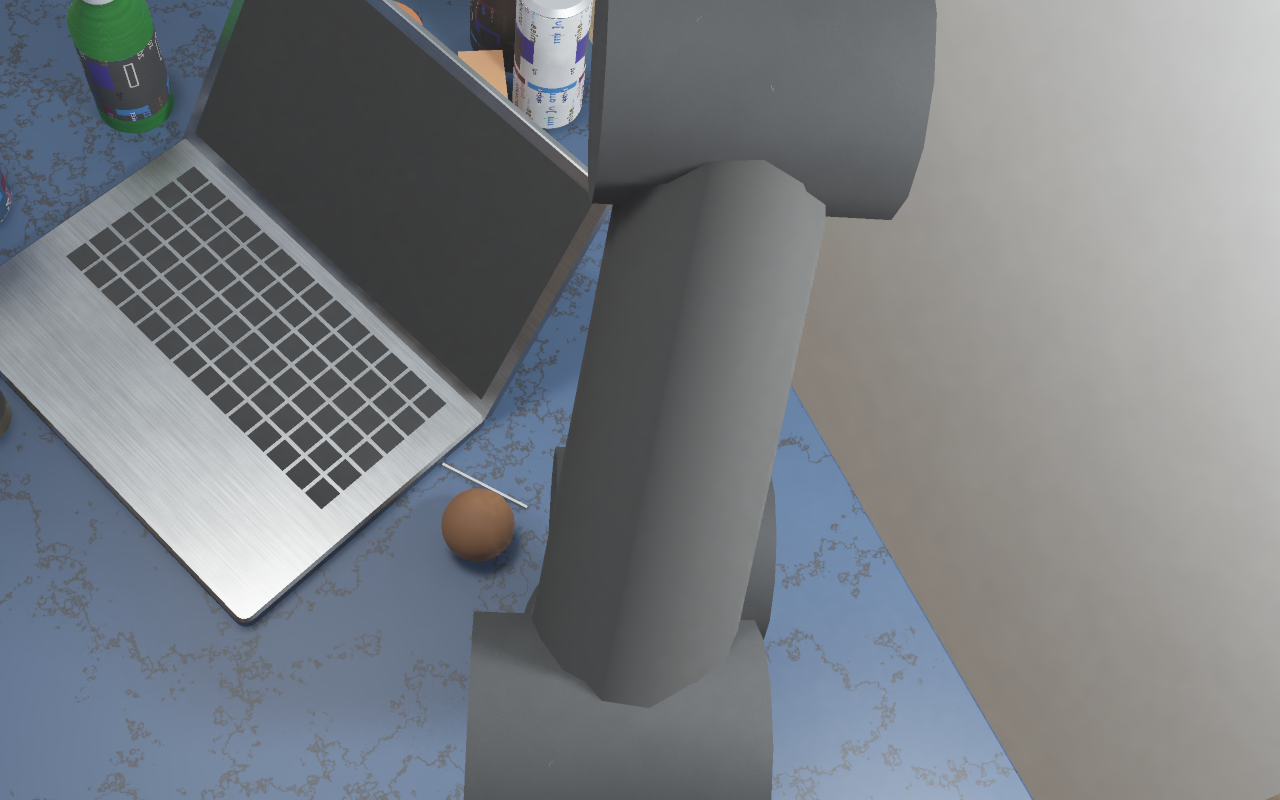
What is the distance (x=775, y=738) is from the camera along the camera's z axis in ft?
3.14

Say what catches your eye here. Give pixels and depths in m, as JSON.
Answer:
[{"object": "ball", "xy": [478, 524], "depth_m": 0.951}]

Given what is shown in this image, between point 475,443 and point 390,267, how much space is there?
0.438 feet

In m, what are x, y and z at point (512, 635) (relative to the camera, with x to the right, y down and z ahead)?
(-0.048, 0.088, 0.561)

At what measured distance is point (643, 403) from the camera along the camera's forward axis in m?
0.53

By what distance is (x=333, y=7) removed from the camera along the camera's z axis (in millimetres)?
989

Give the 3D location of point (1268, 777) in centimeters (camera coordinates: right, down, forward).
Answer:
(50.5, 30.3, 120.9)

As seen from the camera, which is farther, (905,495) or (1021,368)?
(905,495)

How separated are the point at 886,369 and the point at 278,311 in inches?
28.88

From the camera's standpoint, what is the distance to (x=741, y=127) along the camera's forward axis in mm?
505

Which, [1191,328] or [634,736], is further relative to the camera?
[1191,328]

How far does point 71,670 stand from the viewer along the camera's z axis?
93.0 cm

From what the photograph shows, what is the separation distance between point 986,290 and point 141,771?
806mm

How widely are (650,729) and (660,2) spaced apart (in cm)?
25.3

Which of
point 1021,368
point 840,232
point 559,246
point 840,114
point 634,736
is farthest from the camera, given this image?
point 840,232

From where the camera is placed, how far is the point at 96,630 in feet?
3.09

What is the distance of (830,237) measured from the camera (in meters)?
1.58

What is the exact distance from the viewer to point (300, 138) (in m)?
1.04
